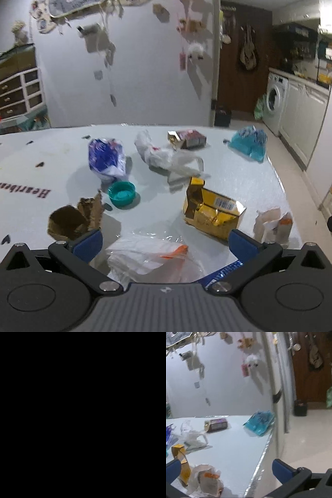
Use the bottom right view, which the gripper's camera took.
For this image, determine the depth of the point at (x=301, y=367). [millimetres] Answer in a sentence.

In this image, the depth of the point at (x=301, y=367) is roughly 2791 mm.

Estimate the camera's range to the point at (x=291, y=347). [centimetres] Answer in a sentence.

The distance between the lens and the point at (x=291, y=347) is 256.7 cm.

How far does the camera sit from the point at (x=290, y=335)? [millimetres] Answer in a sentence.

The point at (x=290, y=335) appears at a camera distance of 2572 mm.

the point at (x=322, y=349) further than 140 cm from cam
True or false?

True

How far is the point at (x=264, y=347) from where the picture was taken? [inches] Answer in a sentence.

From where the picture was taken, the point at (x=264, y=347) is about 38.7 in away.

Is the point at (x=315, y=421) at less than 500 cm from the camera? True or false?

True

